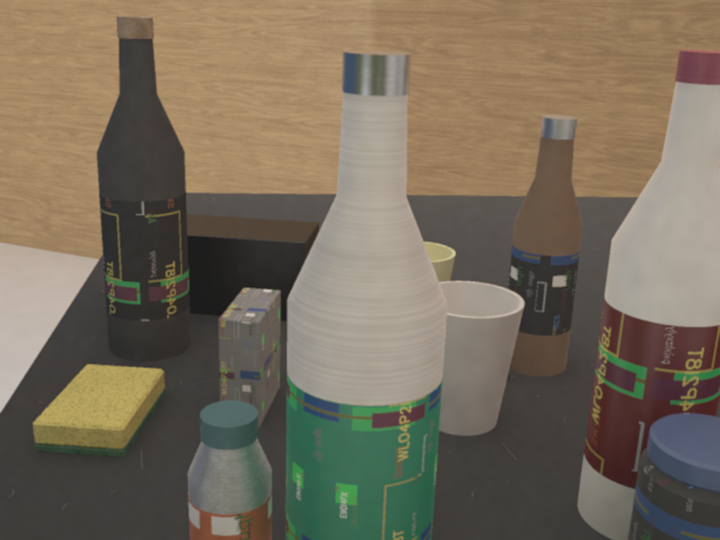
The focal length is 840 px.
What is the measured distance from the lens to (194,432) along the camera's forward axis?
65.1 cm

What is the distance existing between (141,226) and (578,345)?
43.7cm

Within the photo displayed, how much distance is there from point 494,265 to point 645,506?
2.101 ft

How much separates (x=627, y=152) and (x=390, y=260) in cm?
256.1

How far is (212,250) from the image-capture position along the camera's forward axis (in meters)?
0.864

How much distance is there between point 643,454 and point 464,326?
17.7 cm

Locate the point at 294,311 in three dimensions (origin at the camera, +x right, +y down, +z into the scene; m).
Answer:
(-0.030, 0.019, 0.385)

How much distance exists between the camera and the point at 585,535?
1.774 ft

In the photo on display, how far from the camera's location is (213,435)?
430 millimetres

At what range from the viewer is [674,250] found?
47.6cm

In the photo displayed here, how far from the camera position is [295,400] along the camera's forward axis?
39.6 centimetres

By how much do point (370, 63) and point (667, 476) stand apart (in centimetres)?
27.0

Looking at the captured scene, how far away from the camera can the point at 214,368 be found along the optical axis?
2.500 ft

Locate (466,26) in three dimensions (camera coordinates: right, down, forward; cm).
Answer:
(35.9, -81.9, 283.6)

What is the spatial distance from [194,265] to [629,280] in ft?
1.640

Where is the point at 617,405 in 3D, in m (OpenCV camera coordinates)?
(0.158, 0.083, 0.516)

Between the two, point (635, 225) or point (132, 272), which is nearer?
point (635, 225)

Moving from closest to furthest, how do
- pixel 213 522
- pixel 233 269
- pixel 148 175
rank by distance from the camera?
pixel 213 522
pixel 148 175
pixel 233 269

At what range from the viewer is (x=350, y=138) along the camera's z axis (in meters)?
0.368

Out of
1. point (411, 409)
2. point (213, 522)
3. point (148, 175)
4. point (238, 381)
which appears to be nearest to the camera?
point (411, 409)

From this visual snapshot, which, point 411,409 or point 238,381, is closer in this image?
point 411,409

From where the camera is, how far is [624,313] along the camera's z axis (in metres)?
0.502
